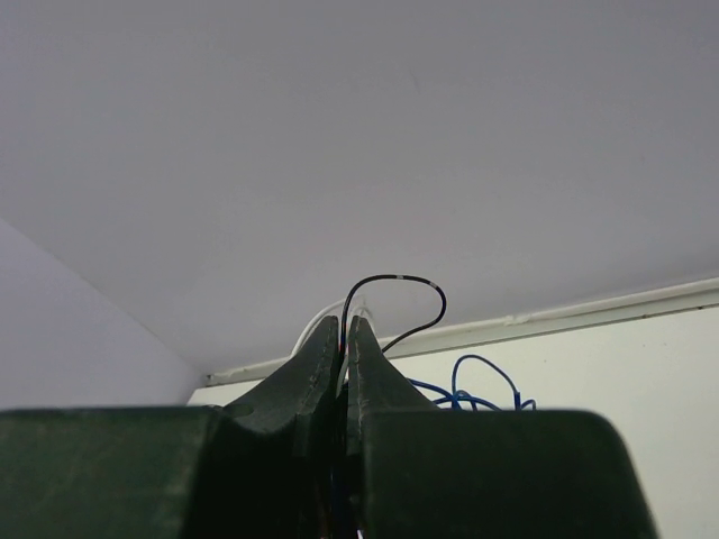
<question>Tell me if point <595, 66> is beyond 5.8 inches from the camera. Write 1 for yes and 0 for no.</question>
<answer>1</answer>
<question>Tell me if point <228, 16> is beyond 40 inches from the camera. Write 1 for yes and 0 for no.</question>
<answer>0</answer>
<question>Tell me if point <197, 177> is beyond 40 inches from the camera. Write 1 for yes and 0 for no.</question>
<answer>0</answer>
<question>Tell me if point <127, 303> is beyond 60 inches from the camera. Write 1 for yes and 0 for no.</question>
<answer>0</answer>
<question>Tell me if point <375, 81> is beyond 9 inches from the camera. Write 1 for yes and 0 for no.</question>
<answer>1</answer>
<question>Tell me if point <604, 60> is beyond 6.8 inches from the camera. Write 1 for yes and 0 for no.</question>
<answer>1</answer>
